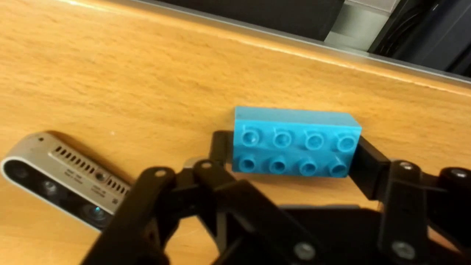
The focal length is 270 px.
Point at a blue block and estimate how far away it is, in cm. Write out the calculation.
Location: (296, 147)
Edges: (233, 139), (357, 146)
Size in the image = √((357 - 233)² + (146 - 139)²) = 124 px
Actual size ≈ 6.5 cm
Depth = focal length × actual size / size in the image = 270 × 6.5 / 124 = 14.2 cm
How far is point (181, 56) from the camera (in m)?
0.15
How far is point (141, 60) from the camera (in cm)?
14.8
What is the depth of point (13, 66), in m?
0.15
